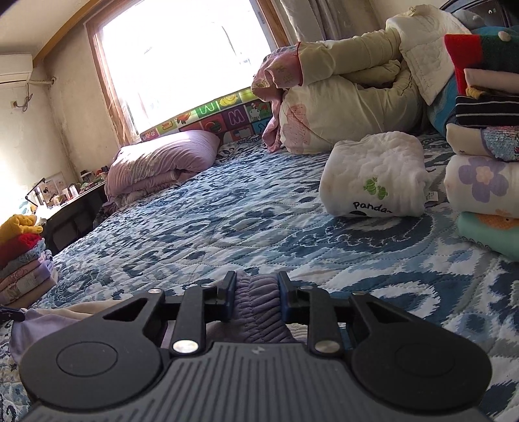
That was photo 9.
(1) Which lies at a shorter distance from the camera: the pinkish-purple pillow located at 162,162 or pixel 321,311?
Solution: Pixel 321,311
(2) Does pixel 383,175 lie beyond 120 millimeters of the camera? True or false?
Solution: True
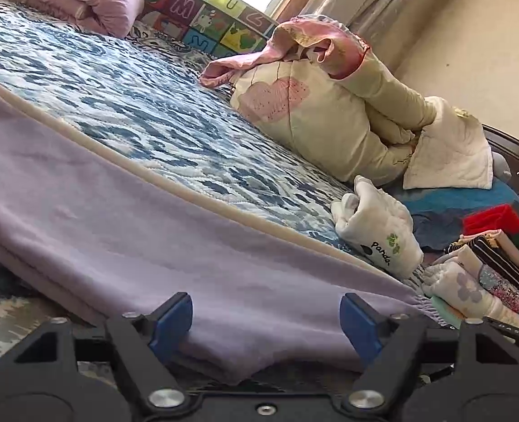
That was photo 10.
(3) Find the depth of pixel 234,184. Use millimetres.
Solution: 447 millimeters
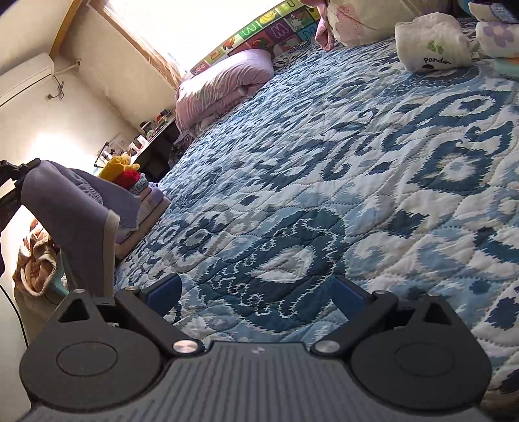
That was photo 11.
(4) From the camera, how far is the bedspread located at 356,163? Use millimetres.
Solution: 276 millimeters
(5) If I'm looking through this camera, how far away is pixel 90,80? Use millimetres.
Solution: 1780 millimeters
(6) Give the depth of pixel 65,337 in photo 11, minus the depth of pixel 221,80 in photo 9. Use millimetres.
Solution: -1530 millimeters
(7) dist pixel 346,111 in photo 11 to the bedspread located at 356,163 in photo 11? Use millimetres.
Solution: 172 millimeters
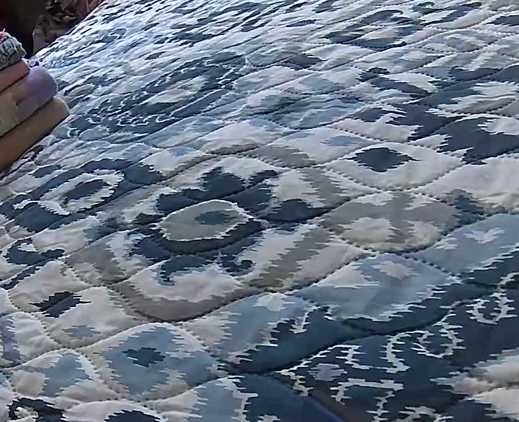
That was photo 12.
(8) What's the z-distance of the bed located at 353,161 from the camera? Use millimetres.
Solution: 296 millimeters
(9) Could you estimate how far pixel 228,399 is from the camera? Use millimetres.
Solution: 206 millimeters
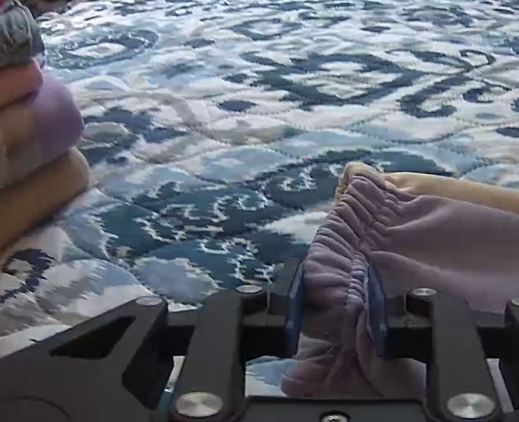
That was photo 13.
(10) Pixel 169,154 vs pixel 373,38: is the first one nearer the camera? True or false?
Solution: True
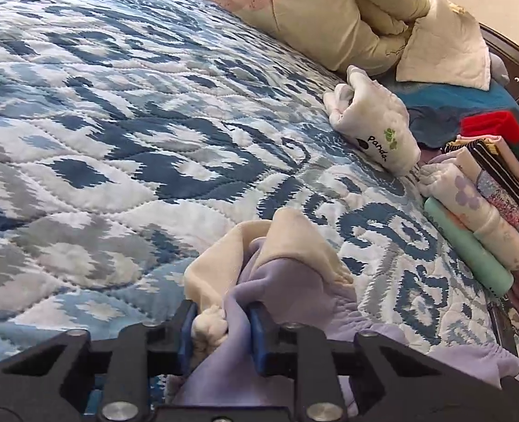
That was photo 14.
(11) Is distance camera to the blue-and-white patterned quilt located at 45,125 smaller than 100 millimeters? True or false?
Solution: False
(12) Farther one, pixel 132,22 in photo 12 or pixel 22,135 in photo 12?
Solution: Pixel 132,22 in photo 12
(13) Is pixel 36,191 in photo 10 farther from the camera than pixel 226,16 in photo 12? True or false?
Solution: False
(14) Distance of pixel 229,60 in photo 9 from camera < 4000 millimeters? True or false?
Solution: True
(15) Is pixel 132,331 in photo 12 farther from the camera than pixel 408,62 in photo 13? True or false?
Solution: False
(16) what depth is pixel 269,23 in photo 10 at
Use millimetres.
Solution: 1521 millimeters
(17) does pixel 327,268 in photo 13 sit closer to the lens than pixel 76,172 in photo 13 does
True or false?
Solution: True
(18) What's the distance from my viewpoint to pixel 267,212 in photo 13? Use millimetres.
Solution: 256 millimeters
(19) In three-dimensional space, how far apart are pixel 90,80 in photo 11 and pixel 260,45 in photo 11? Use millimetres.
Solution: 1828 millimeters
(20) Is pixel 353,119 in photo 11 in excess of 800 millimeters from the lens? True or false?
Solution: False
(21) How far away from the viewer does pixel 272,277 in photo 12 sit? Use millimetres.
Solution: 251 millimeters
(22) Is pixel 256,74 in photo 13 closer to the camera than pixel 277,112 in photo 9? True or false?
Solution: True
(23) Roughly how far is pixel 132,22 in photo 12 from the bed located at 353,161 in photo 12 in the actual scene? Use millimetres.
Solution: 671 millimeters
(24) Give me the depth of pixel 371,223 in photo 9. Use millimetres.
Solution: 299 millimeters
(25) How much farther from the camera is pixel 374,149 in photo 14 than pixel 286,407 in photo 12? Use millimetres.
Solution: 298 millimeters
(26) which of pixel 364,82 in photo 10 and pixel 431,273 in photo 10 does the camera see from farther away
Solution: Pixel 364,82 in photo 10
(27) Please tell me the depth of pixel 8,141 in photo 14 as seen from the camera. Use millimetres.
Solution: 159 millimeters
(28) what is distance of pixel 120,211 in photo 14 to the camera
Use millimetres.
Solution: 179 millimeters
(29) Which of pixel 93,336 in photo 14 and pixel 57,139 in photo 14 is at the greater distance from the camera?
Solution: Pixel 57,139 in photo 14
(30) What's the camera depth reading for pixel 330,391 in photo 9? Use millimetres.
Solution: 40 millimeters
